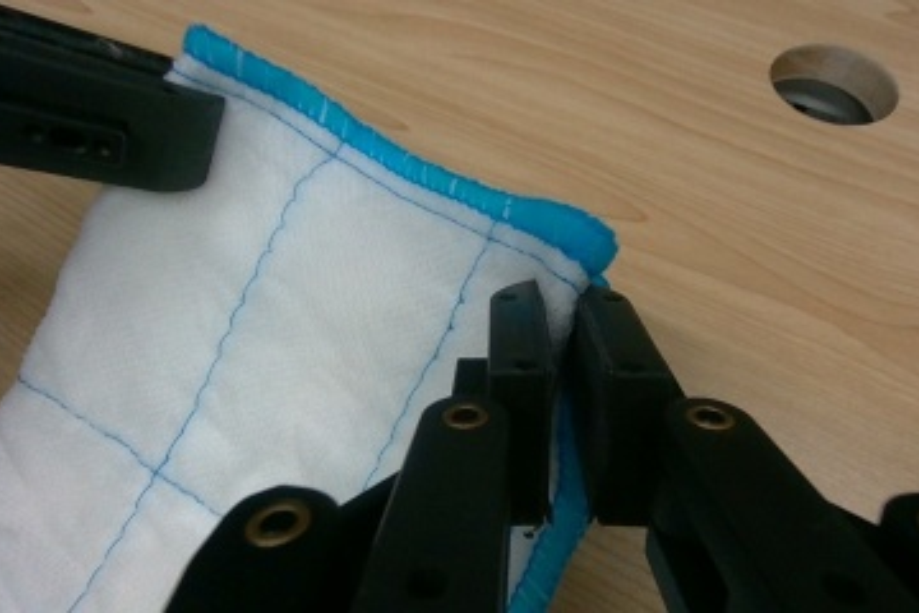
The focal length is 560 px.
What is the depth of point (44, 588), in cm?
11.7
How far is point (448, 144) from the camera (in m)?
0.213
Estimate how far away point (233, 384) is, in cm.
11.5
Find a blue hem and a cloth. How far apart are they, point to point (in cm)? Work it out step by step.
Blue hem: pixel (555, 223), depth ≈ 9.5 cm
Cloth: pixel (269, 312), depth ≈ 11.4 cm
Offset across the image ≈ 5.9 cm
Depth offset = 11.4 - 9.5 = 1.9 cm
Total distance = √(offset across the image² + depth offset²) = √(5.9² + 1.9²) = 6.2 cm
